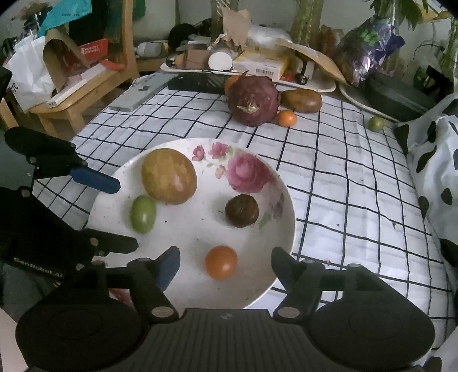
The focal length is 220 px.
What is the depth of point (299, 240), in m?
0.203
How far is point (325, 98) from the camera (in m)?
0.366
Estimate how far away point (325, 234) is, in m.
0.206
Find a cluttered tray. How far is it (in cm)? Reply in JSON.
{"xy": [315, 84], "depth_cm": 39.8}
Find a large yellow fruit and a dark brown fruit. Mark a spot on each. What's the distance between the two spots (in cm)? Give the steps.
Large yellow fruit: pixel (169, 176), depth ≈ 19.1 cm
Dark brown fruit: pixel (242, 210), depth ≈ 19.5 cm
Gap across the image ≈ 7.4 cm
Depth gap = 19.5 - 19.1 = 0.4 cm
Distance = √(gap across the image² + depth gap²) = √(7.4² + 0.4²) = 7.4 cm
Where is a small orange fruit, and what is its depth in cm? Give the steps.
Location: (221, 262)
Opposite edges: (221, 245), (221, 280)
Apparent span = 280 - 245 = 35 px
Real span ≈ 2.9 cm
Depth = focal length · real span / apparent span = 220 · 2.9 / 35 = 18.2 cm
